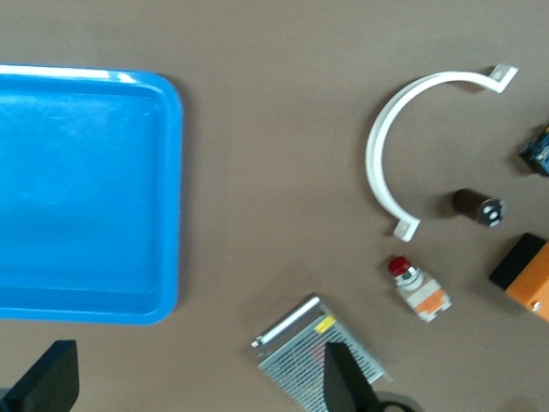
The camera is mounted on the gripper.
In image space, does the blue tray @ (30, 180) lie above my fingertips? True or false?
True.
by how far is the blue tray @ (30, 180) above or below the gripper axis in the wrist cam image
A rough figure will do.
Offset is 7 centimeters up.
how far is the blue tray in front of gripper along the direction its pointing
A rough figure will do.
28 centimeters forward.
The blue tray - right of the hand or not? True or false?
False
